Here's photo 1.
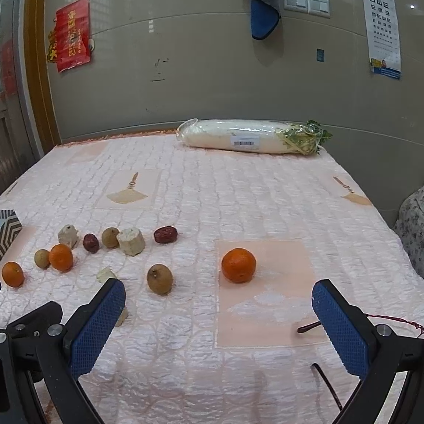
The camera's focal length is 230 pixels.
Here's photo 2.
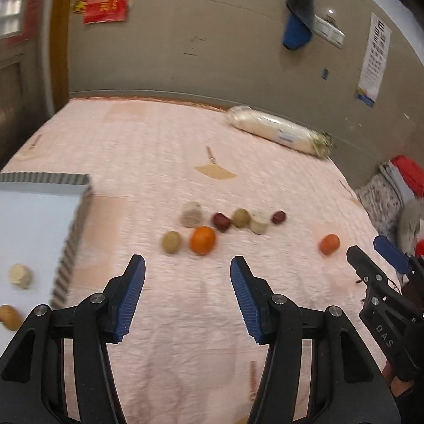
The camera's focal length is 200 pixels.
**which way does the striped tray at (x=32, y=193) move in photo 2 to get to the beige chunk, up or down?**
down

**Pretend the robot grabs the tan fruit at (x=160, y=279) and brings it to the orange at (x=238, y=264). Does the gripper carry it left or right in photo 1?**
right

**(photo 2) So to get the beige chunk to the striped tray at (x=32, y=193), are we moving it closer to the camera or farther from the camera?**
farther

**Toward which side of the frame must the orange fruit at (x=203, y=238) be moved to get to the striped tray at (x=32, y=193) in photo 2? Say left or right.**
left

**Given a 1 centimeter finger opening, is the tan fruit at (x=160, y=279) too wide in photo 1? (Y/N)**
Y.

